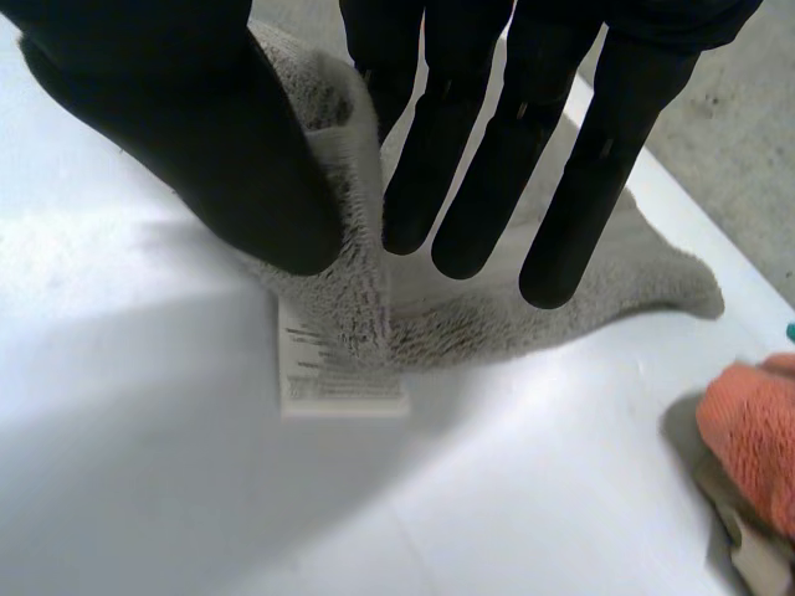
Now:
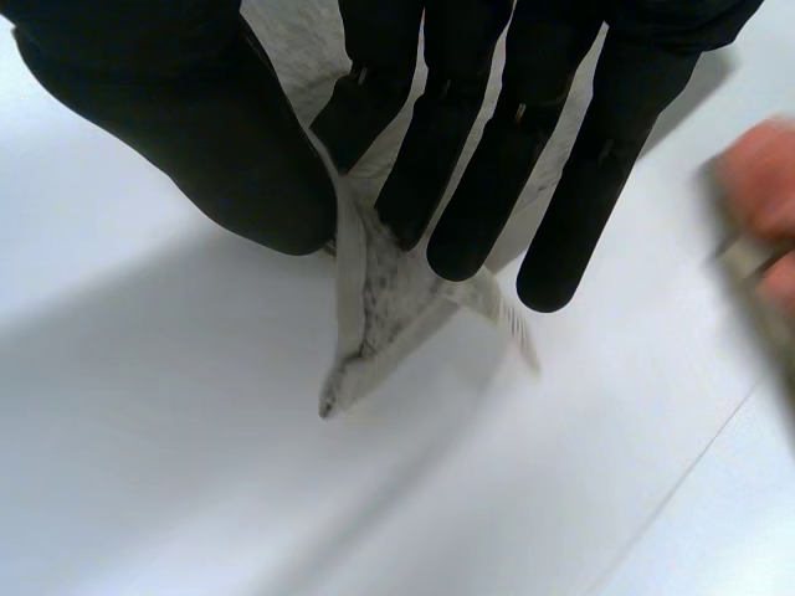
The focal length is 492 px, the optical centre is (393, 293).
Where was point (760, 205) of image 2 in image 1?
[778, 473]
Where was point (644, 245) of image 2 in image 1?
[625, 526]
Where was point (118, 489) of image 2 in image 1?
out of view
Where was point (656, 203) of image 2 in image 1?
[629, 457]
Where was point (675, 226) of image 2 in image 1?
[659, 492]
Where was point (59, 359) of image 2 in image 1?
out of view
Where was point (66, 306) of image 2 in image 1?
out of view
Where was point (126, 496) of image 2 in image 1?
out of view
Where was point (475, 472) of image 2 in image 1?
out of view
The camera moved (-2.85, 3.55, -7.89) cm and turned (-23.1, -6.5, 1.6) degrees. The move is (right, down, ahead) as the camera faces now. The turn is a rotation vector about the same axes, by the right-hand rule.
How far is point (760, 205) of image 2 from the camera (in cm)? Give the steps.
Same point in image 1: (778, 473)
Lens distortion: small
With the camera's turn undone = (778, 473) rotated by (23.1, 6.5, -1.6) degrees = (852, 262)
Shift in x = 852 - 760 = 92 px
Pixels from centre = 852 - 393 = 459 px
Depth = (focal length * move right - pixels from centre * move ahead) / shift = (492 * (-2.85) - 459 * (-7.89)) / 92 = (-1402.2 - (-3621.51)) / 92 = 2219.31 / 92 = 24.1 cm
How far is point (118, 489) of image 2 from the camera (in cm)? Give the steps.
Same point in image 1: out of view, so can't triangulate
Estimated depth ≈ 16.0 cm
